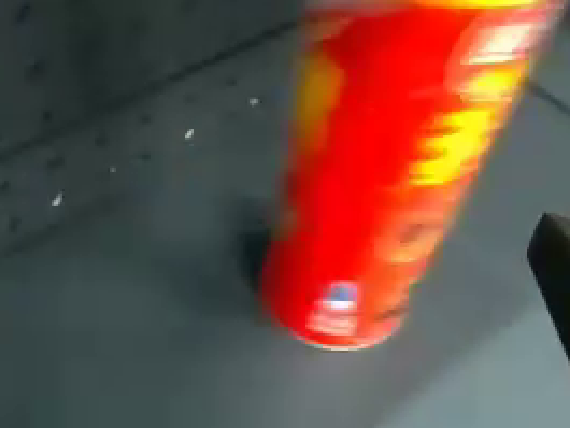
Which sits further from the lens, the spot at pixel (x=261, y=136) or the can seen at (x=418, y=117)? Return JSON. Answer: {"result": "spot at pixel (x=261, y=136)"}
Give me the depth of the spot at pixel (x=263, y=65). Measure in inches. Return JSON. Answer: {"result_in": 14.1}
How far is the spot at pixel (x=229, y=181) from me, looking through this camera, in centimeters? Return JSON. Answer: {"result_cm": 34.8}
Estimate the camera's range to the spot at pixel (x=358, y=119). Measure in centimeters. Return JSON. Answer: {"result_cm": 20.8}
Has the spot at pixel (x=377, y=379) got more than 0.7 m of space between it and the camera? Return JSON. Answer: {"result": false}
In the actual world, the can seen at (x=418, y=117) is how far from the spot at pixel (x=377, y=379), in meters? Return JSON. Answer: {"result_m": 0.130}
